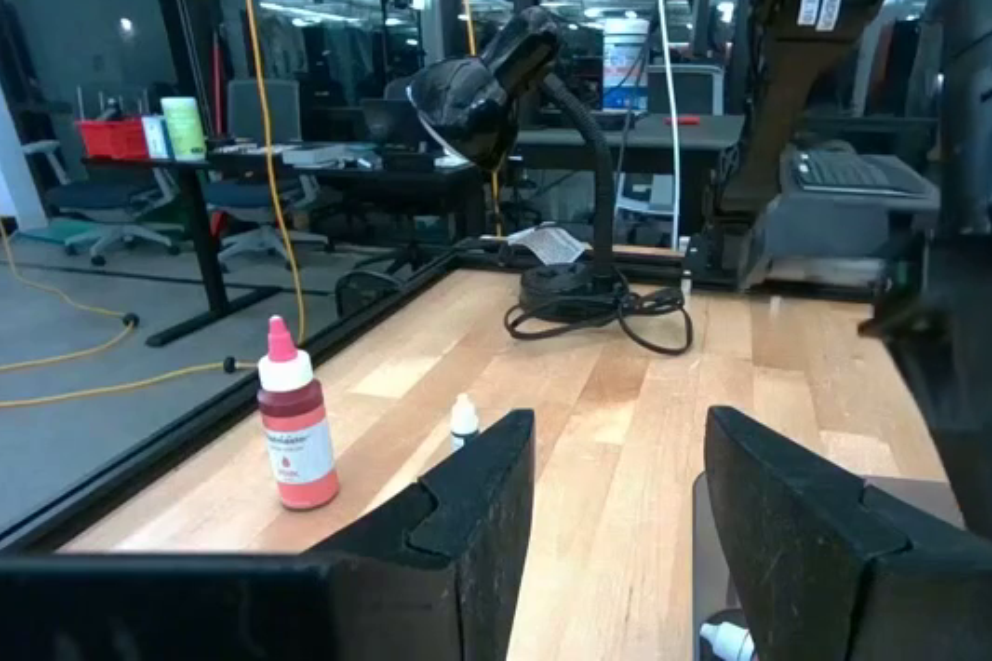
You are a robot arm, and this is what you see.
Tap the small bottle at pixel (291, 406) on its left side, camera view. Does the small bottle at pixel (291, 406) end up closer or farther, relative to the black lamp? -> closer
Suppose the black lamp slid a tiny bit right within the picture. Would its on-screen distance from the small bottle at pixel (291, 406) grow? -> yes
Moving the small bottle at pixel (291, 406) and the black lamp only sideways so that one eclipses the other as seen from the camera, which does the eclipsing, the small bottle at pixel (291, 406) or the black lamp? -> the small bottle
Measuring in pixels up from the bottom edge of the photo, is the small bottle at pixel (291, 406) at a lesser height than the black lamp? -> yes
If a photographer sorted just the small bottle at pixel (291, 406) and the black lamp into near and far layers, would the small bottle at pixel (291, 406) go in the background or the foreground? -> the foreground
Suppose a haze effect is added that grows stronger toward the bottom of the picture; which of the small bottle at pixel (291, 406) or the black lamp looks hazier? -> the small bottle
